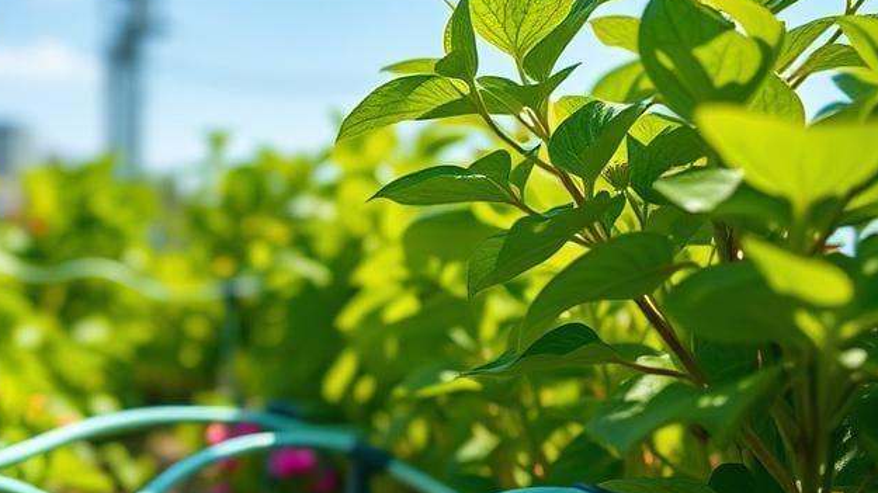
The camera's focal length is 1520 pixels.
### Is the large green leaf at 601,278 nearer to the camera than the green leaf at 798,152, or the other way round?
The green leaf.

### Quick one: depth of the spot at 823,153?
45.1 cm.

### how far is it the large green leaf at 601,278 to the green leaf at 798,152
9.4 cm.

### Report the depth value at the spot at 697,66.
51.6 cm.

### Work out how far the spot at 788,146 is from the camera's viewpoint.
45.0 cm.

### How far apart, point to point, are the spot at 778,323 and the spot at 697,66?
9.6 cm.

